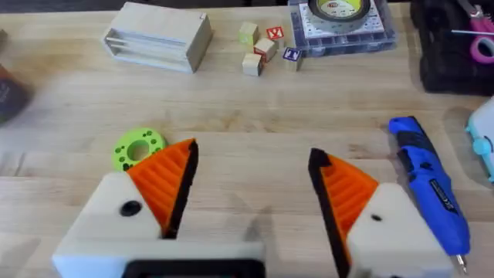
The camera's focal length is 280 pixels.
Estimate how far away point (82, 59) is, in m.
0.598
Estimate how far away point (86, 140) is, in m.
0.506
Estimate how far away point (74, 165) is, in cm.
48.5
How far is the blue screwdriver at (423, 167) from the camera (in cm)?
38.1
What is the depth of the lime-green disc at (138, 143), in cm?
44.9
